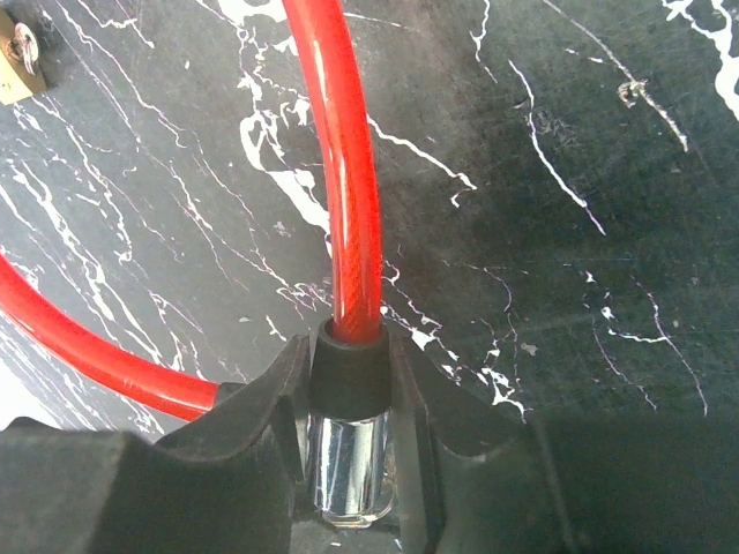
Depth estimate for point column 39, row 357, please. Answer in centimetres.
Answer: 47.5 cm
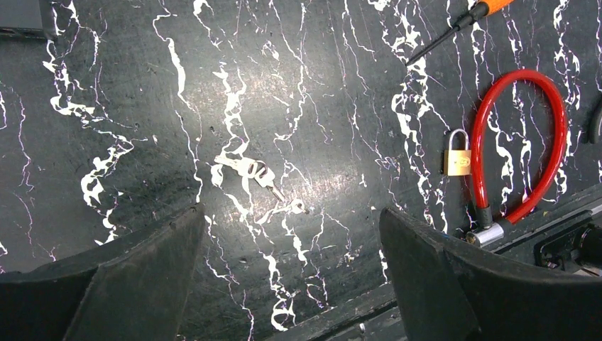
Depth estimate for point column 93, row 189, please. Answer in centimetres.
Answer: 26.3 cm
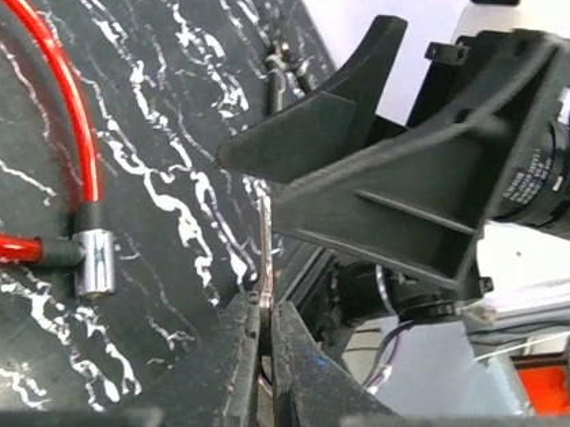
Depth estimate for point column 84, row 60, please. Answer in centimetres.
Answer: 42.6 cm
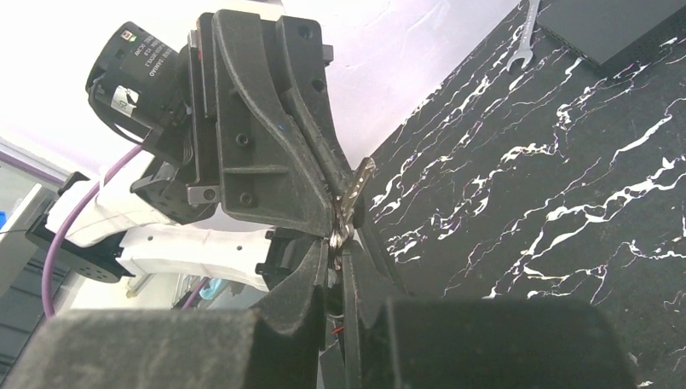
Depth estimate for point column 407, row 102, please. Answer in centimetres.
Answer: 70.0 cm
